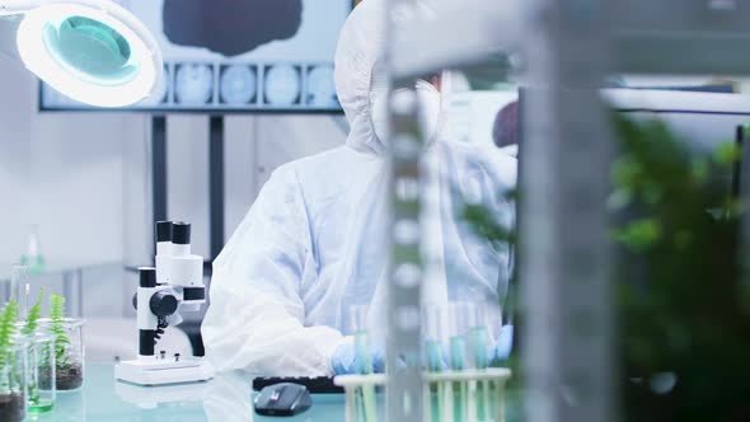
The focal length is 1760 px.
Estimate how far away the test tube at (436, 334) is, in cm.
242.2
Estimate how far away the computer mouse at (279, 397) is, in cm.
302.8
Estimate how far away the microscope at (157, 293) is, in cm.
331.2
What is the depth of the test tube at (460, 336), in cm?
247.4
